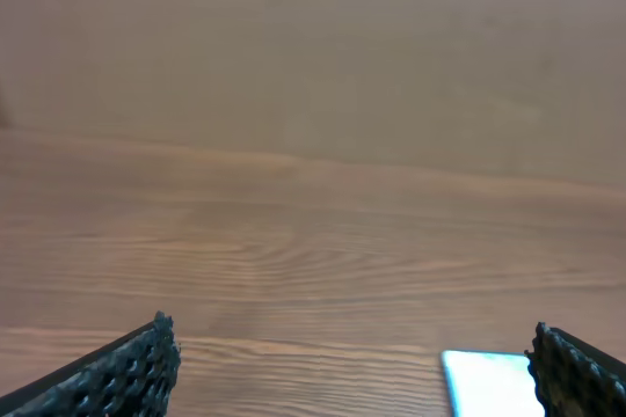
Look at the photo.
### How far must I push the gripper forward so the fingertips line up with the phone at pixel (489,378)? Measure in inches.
4.8in

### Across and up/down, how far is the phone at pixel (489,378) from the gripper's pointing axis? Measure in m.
Right: 0.098m, down: 0.162m

